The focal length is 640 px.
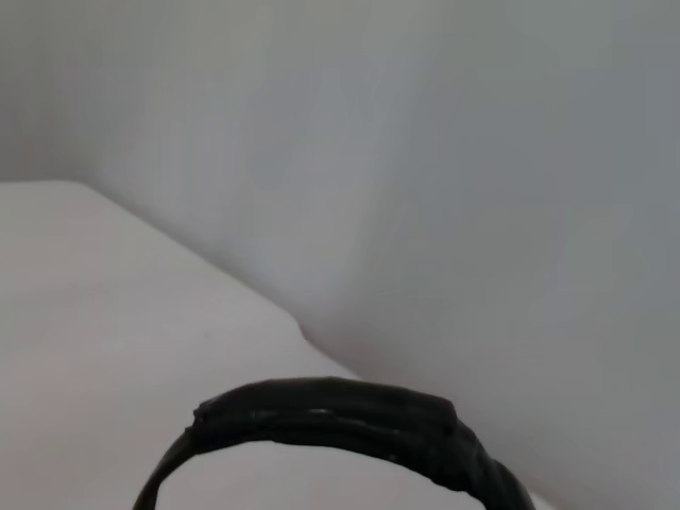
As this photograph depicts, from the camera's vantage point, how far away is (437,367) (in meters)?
0.533

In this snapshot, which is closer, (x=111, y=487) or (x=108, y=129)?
(x=111, y=487)

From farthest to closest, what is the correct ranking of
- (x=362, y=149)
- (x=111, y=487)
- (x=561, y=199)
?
(x=362, y=149) > (x=561, y=199) > (x=111, y=487)

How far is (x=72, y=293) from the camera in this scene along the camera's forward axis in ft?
1.841

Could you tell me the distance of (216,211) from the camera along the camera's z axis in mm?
697

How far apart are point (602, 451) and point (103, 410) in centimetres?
34.0

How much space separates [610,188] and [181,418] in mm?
324

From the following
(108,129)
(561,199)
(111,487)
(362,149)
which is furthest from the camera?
(108,129)

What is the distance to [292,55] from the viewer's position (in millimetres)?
593

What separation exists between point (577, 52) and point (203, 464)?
0.357 m

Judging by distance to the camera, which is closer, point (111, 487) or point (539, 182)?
point (111, 487)

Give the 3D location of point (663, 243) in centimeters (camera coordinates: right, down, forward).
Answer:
(20.0, -0.8, 41.1)

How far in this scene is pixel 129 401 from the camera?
1.438 ft

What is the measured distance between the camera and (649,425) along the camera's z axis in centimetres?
43.0

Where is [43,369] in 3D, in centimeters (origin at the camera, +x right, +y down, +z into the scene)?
(-21.1, 7.8, 45.0)

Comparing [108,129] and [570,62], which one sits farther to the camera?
[108,129]

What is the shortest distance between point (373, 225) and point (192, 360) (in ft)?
0.616

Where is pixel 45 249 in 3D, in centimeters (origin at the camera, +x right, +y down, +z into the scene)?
(-29.6, -0.7, 63.6)

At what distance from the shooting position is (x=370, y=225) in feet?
1.841

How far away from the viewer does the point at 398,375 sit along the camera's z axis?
560mm

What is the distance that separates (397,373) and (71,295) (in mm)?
289

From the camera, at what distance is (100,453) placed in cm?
38.6

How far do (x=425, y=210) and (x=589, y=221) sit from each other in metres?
0.131
